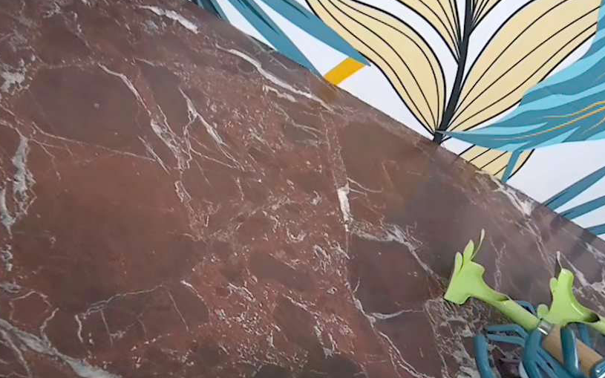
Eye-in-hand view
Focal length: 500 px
The distance between the lens and the spot at <73, 278> is 0.255m.
The segment joining the spot at <208, 246> and the spot at <73, 278> has a length of 0.096m.
Comparing the spot at <208, 246> with the spot at <533, 251>, the object at greater depth is the spot at <533, 251>.
